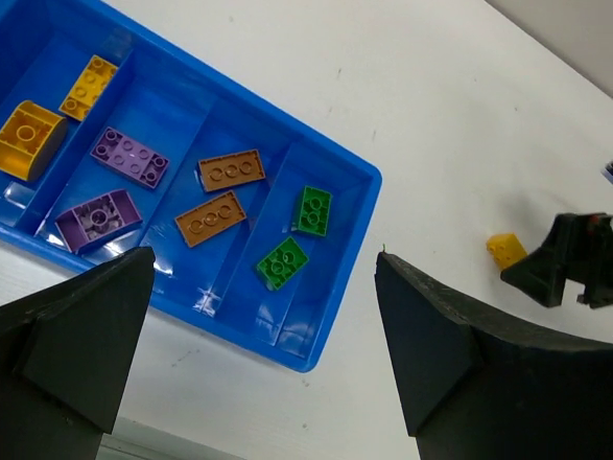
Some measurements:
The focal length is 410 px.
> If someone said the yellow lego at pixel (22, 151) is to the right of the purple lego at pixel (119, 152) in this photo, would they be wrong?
Yes
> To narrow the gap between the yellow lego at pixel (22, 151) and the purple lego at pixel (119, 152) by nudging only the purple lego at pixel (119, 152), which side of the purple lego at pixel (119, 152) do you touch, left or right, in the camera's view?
Right
